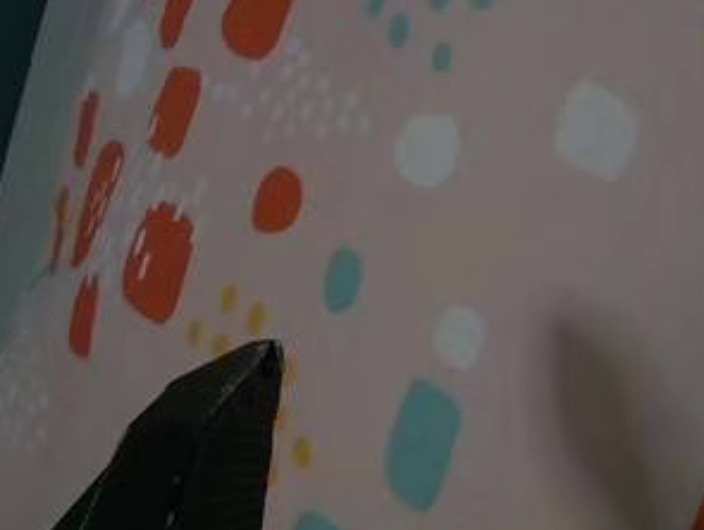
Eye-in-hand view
1. Which of the patterned pillow seen at (511, 115) and the point at (139, 63) is at the front, depth-wise?
The patterned pillow seen at (511, 115)
2. Need the closer of the point at (311, 108) and the point at (232, 447) to the camera.
The point at (232, 447)
3. What's the depth to the point at (115, 485)? Use centimeters.
Approximately 8.5 centimetres
